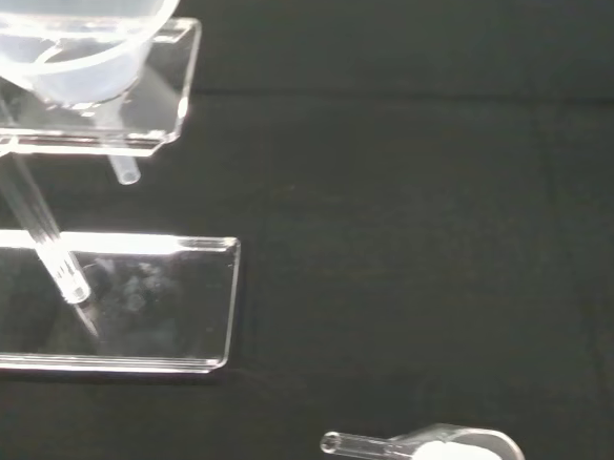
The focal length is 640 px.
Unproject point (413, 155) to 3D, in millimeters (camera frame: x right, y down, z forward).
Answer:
(83, -58, 500)

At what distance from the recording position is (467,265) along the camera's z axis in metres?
0.436

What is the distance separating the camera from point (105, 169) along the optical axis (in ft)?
1.602

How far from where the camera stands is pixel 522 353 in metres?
0.397

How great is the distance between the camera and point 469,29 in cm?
59.8

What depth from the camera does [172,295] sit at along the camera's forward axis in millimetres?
420

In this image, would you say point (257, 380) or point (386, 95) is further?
point (386, 95)

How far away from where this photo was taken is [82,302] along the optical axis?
1.362 ft

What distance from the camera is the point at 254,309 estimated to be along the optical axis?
1.359 feet

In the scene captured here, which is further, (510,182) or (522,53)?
(522,53)

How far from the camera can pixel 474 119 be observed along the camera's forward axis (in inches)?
20.68

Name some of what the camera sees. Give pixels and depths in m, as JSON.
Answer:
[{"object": "scoop", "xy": [438, 459], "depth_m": 0.347}, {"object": "funnel", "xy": [70, 40], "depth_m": 0.269}]

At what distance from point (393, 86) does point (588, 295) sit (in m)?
0.236

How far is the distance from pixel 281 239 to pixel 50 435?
18.7 centimetres

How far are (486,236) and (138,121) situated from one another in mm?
279

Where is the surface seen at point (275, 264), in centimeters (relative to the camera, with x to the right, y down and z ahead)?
(-2.1, 2.3, 43.6)

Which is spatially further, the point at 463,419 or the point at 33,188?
the point at 463,419

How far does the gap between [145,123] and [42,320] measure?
211 millimetres
